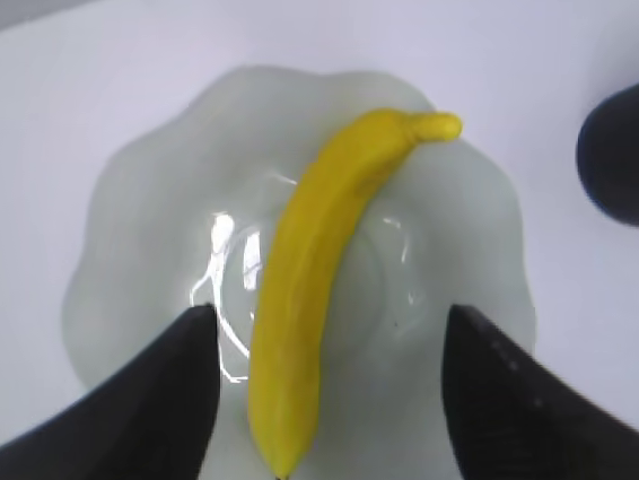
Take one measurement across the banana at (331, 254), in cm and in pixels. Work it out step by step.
Real size ~ 17.8 cm
Edges: (250, 424), (401, 111)
Apparent size = sqrt((401 - 250)**2 + (424 - 111)**2) = 348 px
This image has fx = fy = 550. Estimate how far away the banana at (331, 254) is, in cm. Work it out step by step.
Distance from the camera = focal length * real size / apparent size = 550 * 17.8 / 348 = 28.1 cm
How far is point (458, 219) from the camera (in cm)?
28.2
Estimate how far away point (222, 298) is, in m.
0.322
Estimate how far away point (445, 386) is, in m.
0.118
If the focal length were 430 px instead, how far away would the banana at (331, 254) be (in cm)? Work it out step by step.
Distance from the camera = focal length * real size / apparent size = 430 * 17.8 / 348 = 22.0 cm
